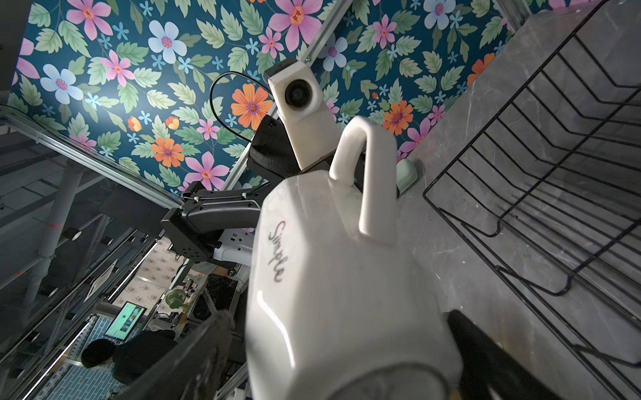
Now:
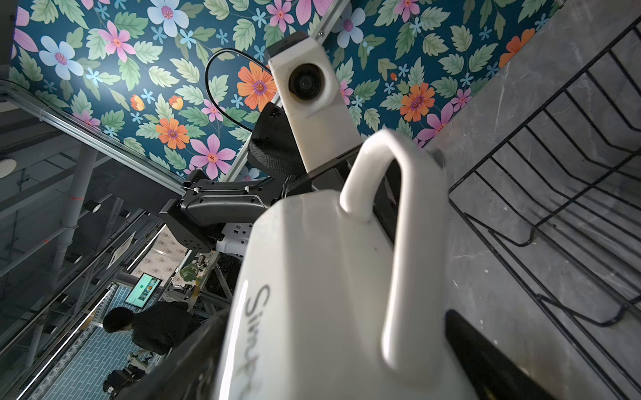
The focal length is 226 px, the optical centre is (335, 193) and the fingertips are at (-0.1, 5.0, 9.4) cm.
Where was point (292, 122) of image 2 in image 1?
[288, 126]
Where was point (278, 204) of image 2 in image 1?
[284, 181]
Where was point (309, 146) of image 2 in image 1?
[302, 146]
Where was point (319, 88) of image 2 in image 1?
[308, 98]
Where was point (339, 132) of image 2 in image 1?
[326, 134]
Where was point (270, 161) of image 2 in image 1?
[269, 163]
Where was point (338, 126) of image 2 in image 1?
[326, 129]
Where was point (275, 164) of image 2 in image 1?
[273, 165]
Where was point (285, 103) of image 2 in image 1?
[282, 111]
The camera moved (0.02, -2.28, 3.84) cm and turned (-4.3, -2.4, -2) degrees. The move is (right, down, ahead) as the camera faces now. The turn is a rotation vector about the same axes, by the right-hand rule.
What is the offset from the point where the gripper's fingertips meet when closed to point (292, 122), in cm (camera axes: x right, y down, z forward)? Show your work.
In image 1: (288, 126)
Lens distortion: small, but non-square pixels can throw off triangulation
Depth ≈ 14.9 cm
Right of the camera ≈ -2.8 cm
Down from the camera ≈ -4.4 cm
Offset = (right, down, depth) − fingertips = (-2.8, -4.4, 14.9) − (-0.1, 5.0, 9.4) = (-2.7, -9.4, 5.5) cm
Between the fingers? no
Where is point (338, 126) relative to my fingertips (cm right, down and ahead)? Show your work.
In image 1: (326, 129)
Lens distortion: small, but non-square pixels can throw off triangulation
Depth ≈ 16.4 cm
Right of the camera ≈ 0.2 cm
Down from the camera ≈ -4.5 cm
Offset = (right, down, depth) − fingertips = (0.2, -4.5, 16.4) − (-0.1, 5.0, 9.4) = (0.3, -9.5, 7.0) cm
Between the fingers? no
